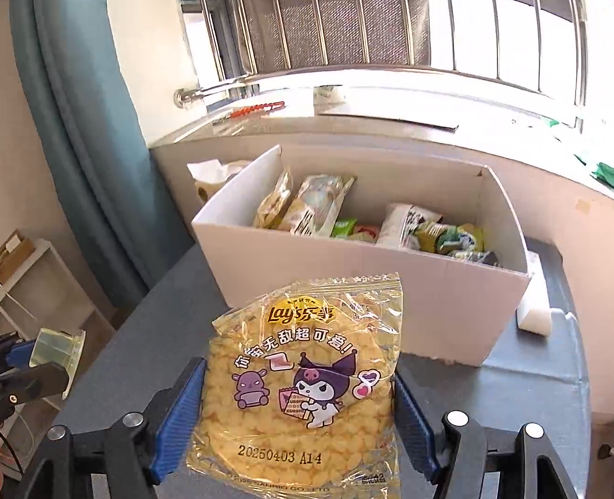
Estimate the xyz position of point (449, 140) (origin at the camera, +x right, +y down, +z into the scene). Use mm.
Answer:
(217, -173, 382)

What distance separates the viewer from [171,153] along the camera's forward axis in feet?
1.954

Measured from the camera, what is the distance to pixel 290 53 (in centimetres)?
77.0

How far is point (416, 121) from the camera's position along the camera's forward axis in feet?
1.489

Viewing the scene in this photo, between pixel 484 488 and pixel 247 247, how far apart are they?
0.948 feet

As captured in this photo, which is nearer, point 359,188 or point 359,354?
point 359,354

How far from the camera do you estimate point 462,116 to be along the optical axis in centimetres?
51.9

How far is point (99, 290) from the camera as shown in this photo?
85.6cm

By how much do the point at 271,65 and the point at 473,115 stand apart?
642 mm

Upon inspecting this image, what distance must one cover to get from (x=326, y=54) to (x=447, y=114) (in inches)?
17.47

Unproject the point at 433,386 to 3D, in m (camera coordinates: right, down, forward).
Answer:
(0.116, 0.119, 0.220)

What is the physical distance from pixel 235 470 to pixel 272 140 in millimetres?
492

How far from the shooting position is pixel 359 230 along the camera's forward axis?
0.383 metres

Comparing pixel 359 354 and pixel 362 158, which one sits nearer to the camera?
pixel 359 354

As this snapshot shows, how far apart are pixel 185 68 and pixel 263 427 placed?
0.958m

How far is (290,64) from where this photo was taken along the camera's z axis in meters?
0.796

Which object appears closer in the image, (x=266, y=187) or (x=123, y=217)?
(x=266, y=187)

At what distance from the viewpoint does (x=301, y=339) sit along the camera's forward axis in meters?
0.102

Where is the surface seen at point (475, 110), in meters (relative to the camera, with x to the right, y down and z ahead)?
(0.445, -0.383, 0.604)

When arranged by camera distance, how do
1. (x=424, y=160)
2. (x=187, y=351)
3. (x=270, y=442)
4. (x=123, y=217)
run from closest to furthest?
(x=270, y=442) < (x=187, y=351) < (x=424, y=160) < (x=123, y=217)

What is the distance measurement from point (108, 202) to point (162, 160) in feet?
0.546

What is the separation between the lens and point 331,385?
0.091m

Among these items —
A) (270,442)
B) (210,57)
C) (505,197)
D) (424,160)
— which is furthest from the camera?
(210,57)
